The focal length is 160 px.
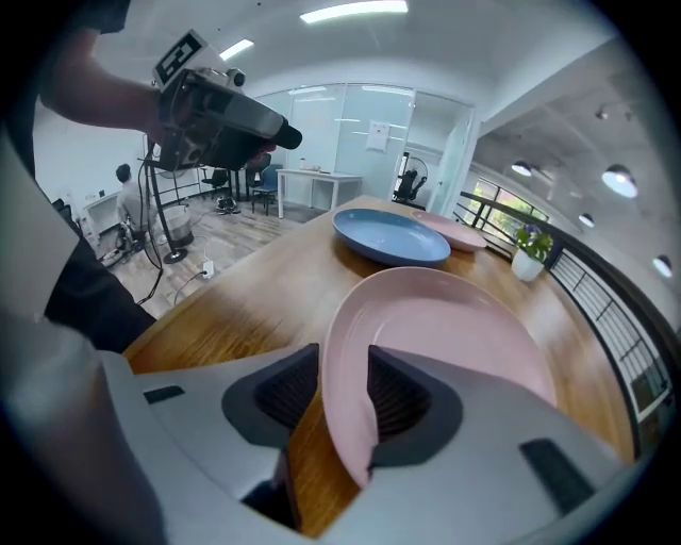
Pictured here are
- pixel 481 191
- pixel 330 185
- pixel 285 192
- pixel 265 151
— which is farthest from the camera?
pixel 481 191

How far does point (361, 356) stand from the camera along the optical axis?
129 millimetres

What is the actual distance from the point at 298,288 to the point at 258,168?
3240 mm

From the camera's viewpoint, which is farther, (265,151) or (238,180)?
(238,180)

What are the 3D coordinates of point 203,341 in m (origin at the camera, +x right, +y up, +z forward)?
(-0.121, -0.063, 0.108)

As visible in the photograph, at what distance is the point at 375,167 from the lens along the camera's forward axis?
2338mm

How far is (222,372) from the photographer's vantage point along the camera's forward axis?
6.1 centimetres

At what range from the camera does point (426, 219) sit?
20.21 inches

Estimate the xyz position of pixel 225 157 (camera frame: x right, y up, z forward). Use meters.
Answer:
(-0.137, 0.132, 0.141)

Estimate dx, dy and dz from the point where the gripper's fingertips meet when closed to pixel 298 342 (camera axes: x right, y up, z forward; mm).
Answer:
(-30, -10, 22)

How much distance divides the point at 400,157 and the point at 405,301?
2.78 m

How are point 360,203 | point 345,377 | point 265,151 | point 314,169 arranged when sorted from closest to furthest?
point 345,377 → point 265,151 → point 360,203 → point 314,169

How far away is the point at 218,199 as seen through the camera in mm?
2395

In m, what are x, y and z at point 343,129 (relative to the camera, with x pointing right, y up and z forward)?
(0.019, 2.298, 2.147)

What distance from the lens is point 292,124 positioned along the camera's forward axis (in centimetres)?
231.2

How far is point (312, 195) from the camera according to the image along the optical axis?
9.534 feet

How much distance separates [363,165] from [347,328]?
287.6 cm

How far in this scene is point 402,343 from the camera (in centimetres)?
14.0

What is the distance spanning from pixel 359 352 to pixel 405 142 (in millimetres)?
2903

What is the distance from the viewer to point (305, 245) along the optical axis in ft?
0.88

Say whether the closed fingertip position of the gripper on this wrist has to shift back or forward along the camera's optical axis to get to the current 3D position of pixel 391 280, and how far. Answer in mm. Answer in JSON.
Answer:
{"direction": "forward", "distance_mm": 58}

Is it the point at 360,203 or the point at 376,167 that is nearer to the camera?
the point at 360,203

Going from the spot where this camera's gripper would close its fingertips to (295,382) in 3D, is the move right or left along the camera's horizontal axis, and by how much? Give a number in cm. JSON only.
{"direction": "left", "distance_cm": 2.0}

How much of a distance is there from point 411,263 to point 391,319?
10.6 cm

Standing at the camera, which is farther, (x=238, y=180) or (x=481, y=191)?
(x=481, y=191)

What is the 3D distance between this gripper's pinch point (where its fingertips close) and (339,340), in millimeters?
16

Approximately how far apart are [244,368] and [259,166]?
10.895 ft
